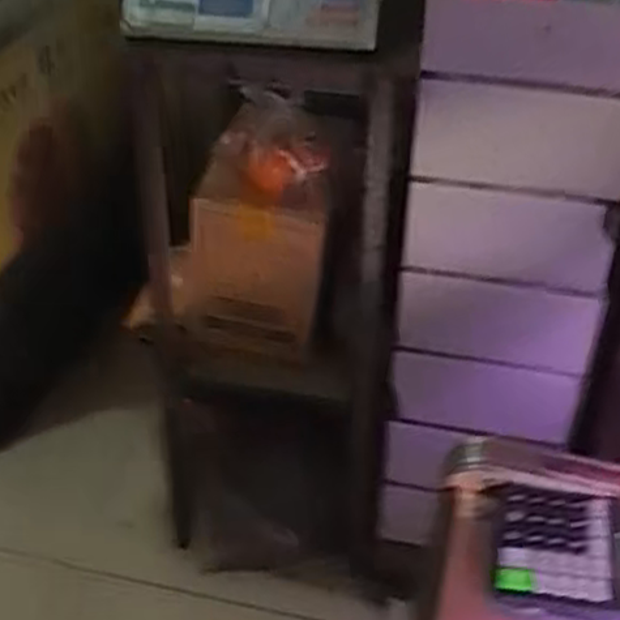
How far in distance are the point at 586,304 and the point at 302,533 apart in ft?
2.258

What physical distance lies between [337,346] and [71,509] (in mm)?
676

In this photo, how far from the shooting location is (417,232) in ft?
4.276

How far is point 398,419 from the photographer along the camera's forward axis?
4.942 feet

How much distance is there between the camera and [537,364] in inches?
54.09

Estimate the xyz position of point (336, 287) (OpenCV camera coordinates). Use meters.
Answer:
(0.039, -0.034, 1.432)

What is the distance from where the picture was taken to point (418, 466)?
151.7 cm

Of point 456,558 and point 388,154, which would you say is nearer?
point 456,558

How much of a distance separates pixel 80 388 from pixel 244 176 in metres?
0.566

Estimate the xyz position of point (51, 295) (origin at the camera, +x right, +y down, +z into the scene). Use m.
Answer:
(-0.452, -0.025, 1.626)

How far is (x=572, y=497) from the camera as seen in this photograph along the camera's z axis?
82.3 cm

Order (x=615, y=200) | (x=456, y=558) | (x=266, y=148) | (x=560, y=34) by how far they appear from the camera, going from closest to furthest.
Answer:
(x=456, y=558) < (x=560, y=34) < (x=615, y=200) < (x=266, y=148)

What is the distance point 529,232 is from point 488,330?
168 millimetres

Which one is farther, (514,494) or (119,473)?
(119,473)

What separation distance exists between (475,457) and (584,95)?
1.724 feet

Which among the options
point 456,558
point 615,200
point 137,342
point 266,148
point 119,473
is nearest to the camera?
point 456,558

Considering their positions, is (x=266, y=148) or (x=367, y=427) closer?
(x=266, y=148)

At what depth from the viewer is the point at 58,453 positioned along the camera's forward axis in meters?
1.858

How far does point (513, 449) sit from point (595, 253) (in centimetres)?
49.7

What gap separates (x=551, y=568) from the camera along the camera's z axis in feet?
2.499

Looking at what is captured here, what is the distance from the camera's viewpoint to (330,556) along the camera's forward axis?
1.665m

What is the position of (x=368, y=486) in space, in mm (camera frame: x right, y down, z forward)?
(99, 298, 1603)

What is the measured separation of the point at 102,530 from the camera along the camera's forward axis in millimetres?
1802
